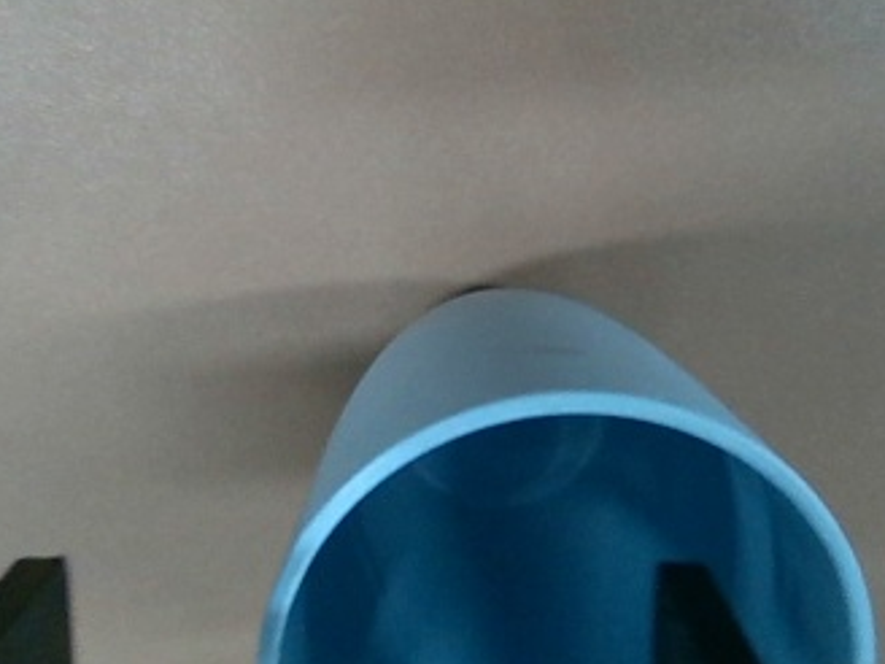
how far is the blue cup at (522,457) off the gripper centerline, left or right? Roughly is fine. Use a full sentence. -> Measured left/right from the fingertips, the blue cup at (522,457) sits 31 mm to the right.
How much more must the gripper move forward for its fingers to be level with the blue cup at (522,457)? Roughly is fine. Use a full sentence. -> Depth-wise, along the approach, the blue cup at (522,457) lies in front of the fingers by 62 mm.
